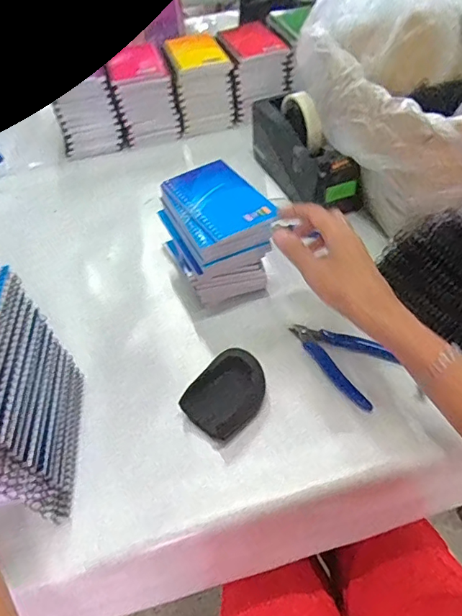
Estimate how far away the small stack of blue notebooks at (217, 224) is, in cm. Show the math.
Edge pixels: (217, 160), (217, 305)
Actual span ≈ 16.6 cm
Apparent span = 305 - 160 = 145 px
Focal length ≈ 480 px
Distance = focal length × actual span / apparent span = 480 × 16.6 / 145 = 55.0 cm
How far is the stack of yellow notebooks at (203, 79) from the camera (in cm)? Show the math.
Edge pixels: (193, 34), (217, 131)
Actual span ≈ 16.9 cm
Apparent span = √((217 - 193)² + (131 - 34)²) = 100 px
Distance = focal length × actual span / apparent span = 480 × 16.9 / 100 = 81.1 cm
